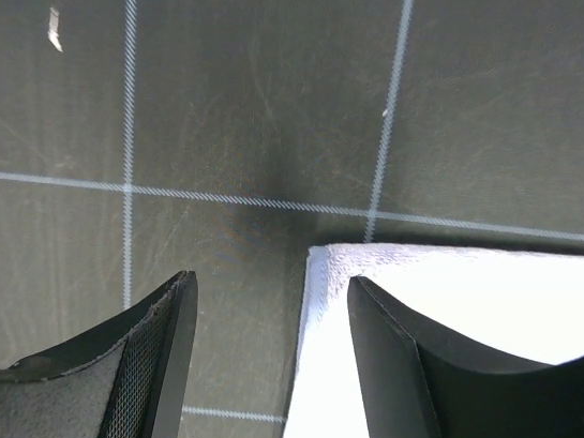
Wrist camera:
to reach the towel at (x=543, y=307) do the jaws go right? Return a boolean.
true

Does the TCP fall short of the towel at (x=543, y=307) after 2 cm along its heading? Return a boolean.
false

